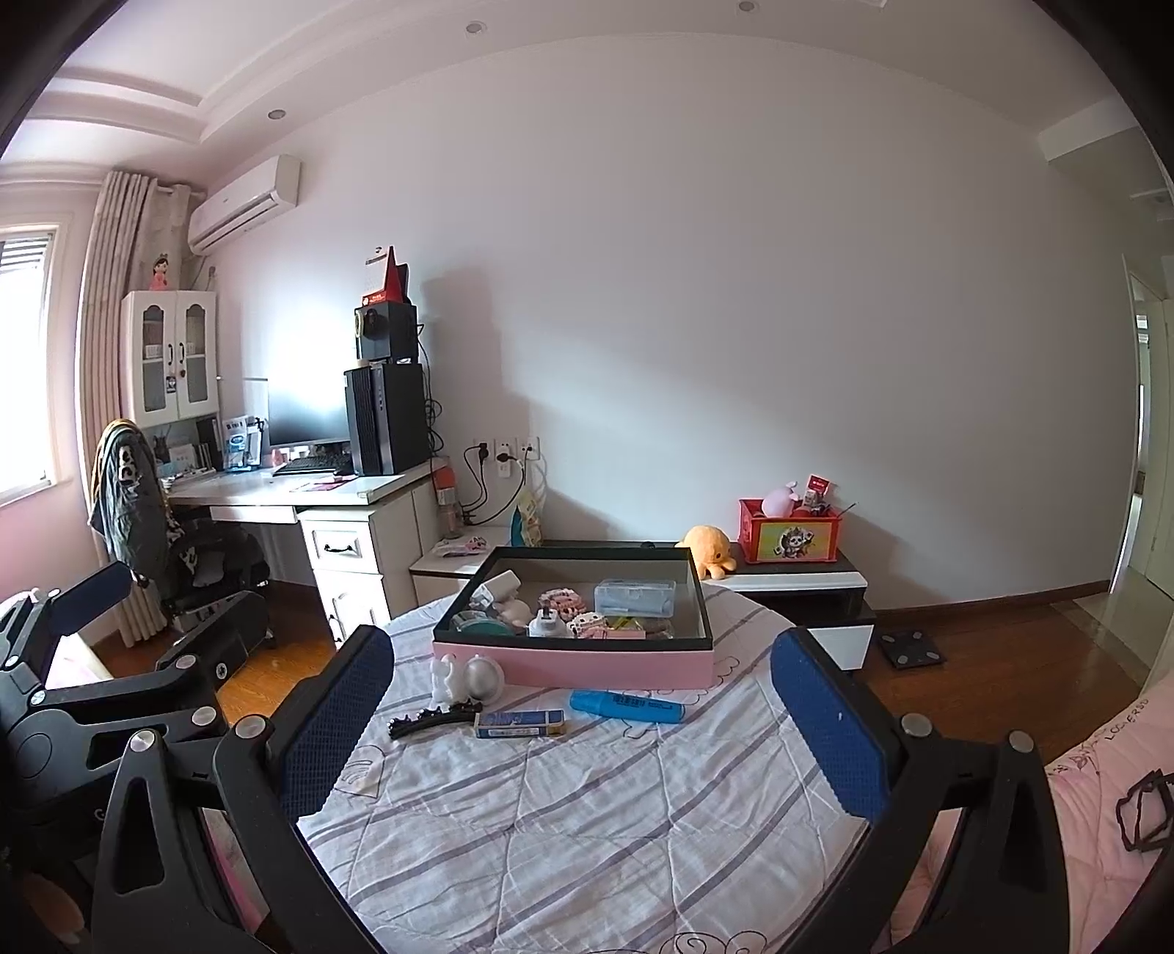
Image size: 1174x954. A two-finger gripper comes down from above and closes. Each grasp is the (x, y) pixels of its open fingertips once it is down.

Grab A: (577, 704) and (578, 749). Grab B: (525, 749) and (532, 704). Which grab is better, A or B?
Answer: B

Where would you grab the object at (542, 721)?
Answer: [[519, 704], [520, 751]]

